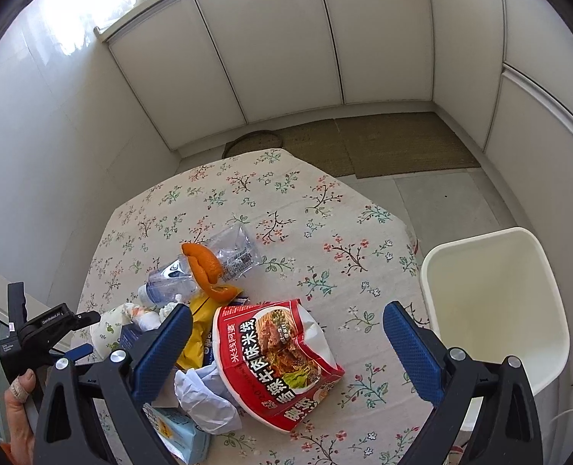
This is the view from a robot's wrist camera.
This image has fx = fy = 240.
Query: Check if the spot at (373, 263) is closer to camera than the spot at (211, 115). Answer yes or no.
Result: yes
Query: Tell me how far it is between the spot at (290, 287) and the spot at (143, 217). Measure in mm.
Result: approximately 326 mm
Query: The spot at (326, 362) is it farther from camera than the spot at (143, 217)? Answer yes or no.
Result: no
